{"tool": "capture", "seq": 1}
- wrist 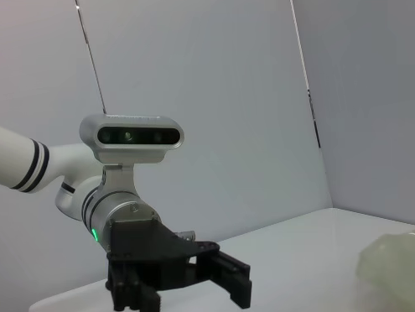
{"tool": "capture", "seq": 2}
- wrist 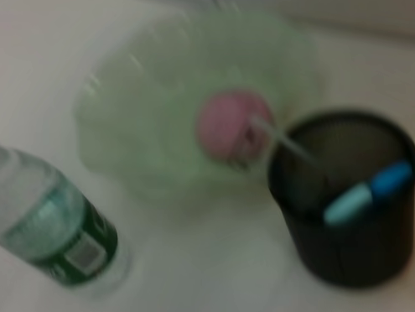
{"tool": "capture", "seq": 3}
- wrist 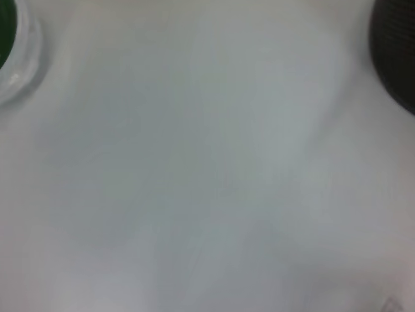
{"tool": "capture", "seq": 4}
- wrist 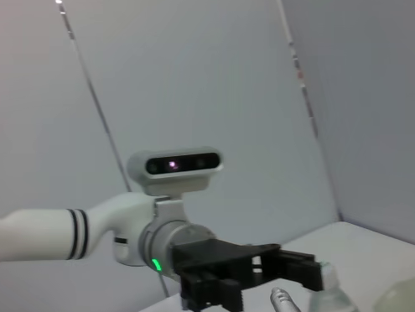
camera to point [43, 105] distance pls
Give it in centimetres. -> 88.7
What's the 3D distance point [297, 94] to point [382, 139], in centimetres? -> 23.4
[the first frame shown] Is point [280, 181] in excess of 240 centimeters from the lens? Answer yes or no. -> No.
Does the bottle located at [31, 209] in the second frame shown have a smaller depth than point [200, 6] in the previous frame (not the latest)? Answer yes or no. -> No.
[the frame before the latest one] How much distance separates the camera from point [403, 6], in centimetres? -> 14.7
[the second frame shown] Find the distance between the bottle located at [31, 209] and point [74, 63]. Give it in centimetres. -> 33.2
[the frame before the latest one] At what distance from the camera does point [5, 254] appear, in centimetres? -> 21.4
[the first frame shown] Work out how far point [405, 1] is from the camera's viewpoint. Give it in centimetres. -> 71.6
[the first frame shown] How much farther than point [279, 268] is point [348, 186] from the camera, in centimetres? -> 20.9
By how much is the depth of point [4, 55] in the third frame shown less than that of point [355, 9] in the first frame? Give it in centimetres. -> 63.0
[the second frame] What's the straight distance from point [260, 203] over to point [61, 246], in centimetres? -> 15.6
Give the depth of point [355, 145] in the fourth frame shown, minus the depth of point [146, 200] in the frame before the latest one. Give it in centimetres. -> 71.8
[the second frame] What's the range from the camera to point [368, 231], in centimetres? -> 26.7
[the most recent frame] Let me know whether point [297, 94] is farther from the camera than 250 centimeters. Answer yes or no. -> No.
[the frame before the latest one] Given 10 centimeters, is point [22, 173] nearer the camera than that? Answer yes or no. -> No.
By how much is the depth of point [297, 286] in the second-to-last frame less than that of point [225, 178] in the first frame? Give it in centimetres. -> 78.0
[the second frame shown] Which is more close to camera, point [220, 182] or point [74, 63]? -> point [220, 182]
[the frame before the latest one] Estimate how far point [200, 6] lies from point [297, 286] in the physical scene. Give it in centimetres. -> 12.0
